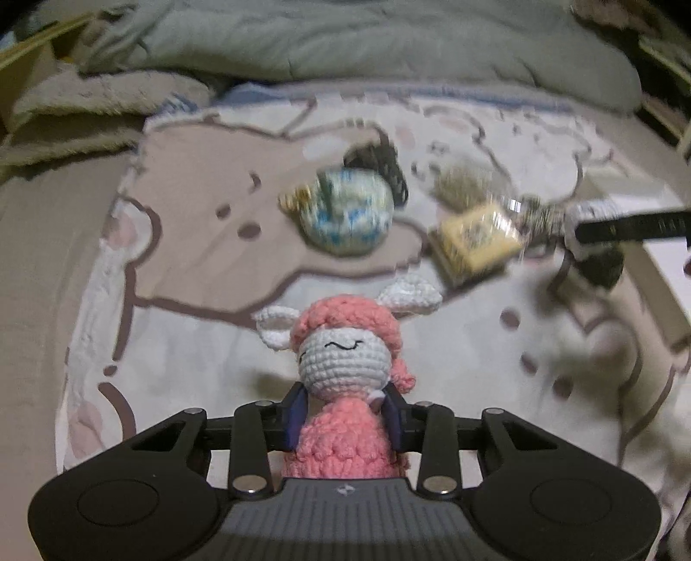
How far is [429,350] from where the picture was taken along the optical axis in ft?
0.822

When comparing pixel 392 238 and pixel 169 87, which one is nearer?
pixel 392 238

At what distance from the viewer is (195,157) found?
14.09 inches

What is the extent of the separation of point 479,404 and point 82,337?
0.341m

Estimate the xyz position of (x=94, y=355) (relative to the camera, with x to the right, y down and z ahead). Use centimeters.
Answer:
(-21.3, 3.4, 21.2)

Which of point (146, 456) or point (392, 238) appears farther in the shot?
point (392, 238)

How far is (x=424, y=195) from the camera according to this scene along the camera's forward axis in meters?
0.346

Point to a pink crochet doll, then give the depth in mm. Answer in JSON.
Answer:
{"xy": [346, 389], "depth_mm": 128}

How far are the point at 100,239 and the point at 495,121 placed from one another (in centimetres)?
62.7

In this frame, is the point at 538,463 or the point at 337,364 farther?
the point at 337,364

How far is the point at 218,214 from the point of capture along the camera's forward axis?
1.059ft

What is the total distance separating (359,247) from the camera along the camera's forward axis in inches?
11.34

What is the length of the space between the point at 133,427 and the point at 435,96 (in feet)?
2.195

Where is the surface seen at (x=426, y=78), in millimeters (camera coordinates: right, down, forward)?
(188, -546, 579)

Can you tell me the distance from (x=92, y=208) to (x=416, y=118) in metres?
0.506

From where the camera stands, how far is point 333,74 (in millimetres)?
538

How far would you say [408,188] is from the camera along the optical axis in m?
0.351

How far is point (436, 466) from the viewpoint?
0.068 meters
